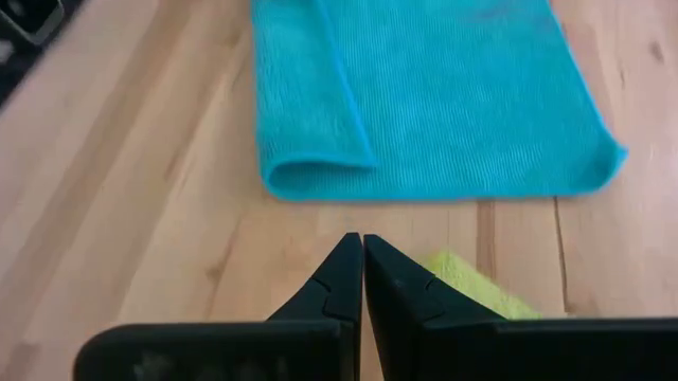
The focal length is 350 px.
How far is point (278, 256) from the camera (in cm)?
18.3
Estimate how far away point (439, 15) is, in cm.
25.8
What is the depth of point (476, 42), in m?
0.246
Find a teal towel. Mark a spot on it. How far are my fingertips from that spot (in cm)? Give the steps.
Where the fingertips would meet: pixel (371, 247), depth ≈ 10.9 cm
Teal towel: pixel (425, 104), depth ≈ 22.5 cm
Forward = object depth − fingertip depth = 22.5 − 10.9 = 11.6 cm
Right of the fingertips ≈ 4.6 cm
Down from the fingertips ≈ -7.4 cm
Total distance = √(forward² + right² + down²) = √(11.6² + 4.6² + (-7.4)²) = 14.5 cm
